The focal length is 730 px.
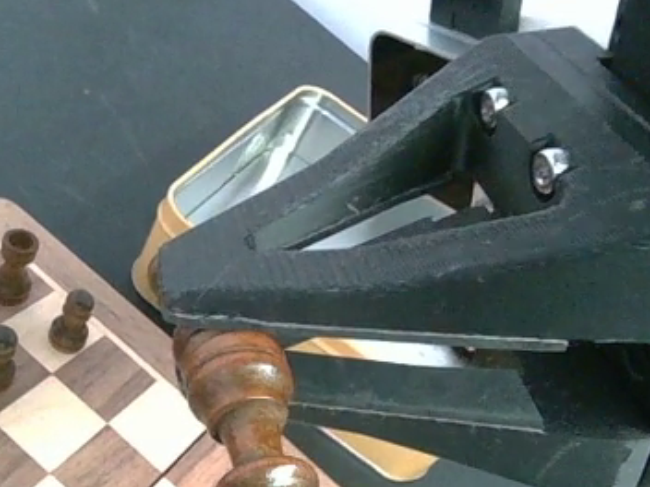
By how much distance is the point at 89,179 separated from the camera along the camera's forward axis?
0.393 m

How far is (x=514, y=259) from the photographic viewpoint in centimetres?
9.8

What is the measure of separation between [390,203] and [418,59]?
65 millimetres

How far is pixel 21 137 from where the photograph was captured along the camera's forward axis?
0.391m

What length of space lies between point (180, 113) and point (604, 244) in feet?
1.356

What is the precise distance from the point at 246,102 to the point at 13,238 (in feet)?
0.902

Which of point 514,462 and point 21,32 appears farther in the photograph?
point 21,32

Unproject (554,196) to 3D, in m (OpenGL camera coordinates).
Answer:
(0.034, 0.007, -0.109)

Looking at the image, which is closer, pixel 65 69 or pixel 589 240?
pixel 589 240

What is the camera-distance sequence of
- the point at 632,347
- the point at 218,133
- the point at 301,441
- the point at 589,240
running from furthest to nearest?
the point at 218,133
the point at 301,441
the point at 632,347
the point at 589,240

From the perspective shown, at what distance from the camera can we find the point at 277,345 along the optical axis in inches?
4.47

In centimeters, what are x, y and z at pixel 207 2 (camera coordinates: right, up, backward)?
(-9.7, 19.6, -60.2)

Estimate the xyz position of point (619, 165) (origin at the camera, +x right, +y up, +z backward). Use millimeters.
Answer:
(41, 11, -103)

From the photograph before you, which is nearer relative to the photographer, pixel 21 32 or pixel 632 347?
pixel 632 347

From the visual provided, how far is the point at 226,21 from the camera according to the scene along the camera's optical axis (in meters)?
0.595

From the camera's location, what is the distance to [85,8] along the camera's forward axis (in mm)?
511

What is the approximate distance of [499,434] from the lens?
0.392 ft

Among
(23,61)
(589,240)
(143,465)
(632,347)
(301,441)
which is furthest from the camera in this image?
(23,61)

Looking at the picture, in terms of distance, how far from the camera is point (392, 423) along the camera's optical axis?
0.122m

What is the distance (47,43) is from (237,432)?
424mm

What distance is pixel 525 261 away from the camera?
0.319ft

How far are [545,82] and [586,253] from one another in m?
0.041

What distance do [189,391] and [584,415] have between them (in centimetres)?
6.5
